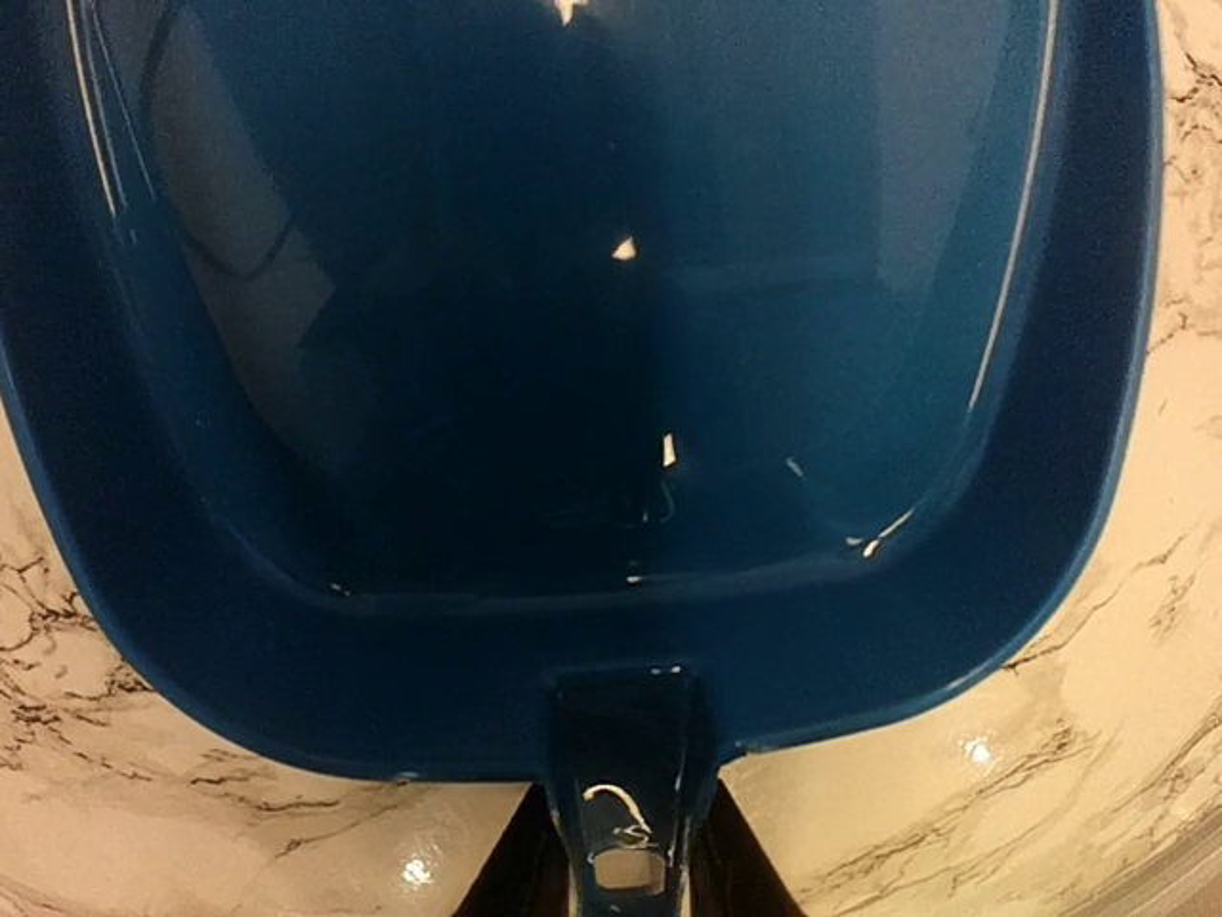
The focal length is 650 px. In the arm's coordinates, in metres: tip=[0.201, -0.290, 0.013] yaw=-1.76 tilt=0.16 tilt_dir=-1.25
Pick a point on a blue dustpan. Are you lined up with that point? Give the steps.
Blue dustpan: pixel (600, 400)
Where the gripper would land: (629, 807)
Gap right in the image ≈ -0.002 m
Gap up in the image ≈ 0.064 m
Image right, in the arm's axes = (cos(yaw), sin(yaw)) = (cos(-1.76), sin(-1.76)) = (-0.188, -0.982)
Image up, in the arm's axes = (-sin(yaw), cos(yaw)) = (0.982, -0.188)
Move = gap right × image right + gap up × image up = -0.002 × (-0.188, -0.982) + 0.064 × (0.982, -0.188) = (0.063, -0.010) m
Goal = tip + move = (0.201, -0.290) + (0.063, -0.010) = (0.264, -0.300) m
Distance to move = √(0.063² + (-0.010)²) = 0.064 m
Lined up (within 0.02 m)? 0.064 ≥ 0.02, so no
